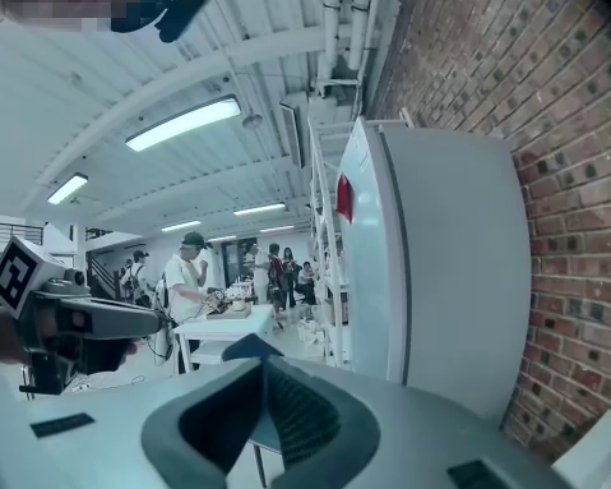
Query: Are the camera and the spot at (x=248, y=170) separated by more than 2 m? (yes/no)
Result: yes
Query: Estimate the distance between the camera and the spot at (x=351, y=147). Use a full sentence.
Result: The camera's distance to the spot at (x=351, y=147) comes out to 0.57 m.
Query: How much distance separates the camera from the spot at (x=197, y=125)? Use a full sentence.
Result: Judging by eye, the spot at (x=197, y=125) is 1.44 m from the camera.
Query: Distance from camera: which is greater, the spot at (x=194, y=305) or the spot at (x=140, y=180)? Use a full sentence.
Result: Looking at the spot at (x=194, y=305) and the spot at (x=140, y=180), the one further back is the spot at (x=140, y=180).
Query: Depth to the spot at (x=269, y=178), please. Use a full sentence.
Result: The range from the camera to the spot at (x=269, y=178) is 3.53 m.
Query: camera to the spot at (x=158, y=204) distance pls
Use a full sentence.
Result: In this image, the depth of the spot at (x=158, y=204) is roughly 3.38 m.
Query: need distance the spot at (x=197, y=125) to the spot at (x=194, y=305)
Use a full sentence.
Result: The Euclidean distance from the spot at (x=197, y=125) to the spot at (x=194, y=305) measures 1.59 m.
